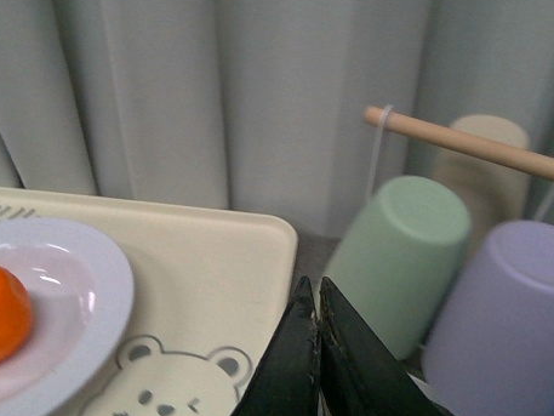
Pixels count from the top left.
1. How far away does the spot at (51, 221) sit from the point where this was shot?
Roughly 45.2 centimetres.
2. How far from the camera would you say the spot at (78, 21) is?
Roughly 41.6 centimetres.
3. Where along the depth axis is the spot at (496, 32), counting from the camera?
Roughly 37.8 centimetres.
4. Which of the two, the spot at (546, 169) or the spot at (24, 67), is further from the camera?
The spot at (24, 67).
5. What depth does the camera see the spot at (378, 98) at?
Roughly 40.8 centimetres.
6. Let me know the depth of the spot at (123, 68).
Roughly 39.8 centimetres.
